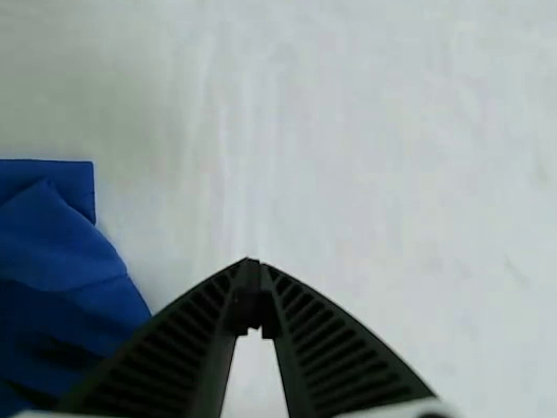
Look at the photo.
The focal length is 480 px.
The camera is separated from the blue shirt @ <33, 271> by 16.9 centimetres.
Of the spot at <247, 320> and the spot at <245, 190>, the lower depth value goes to the spot at <247, 320>.
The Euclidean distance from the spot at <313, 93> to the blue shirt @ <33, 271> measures 11.7 centimetres.
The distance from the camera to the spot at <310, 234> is 18.2 centimetres.
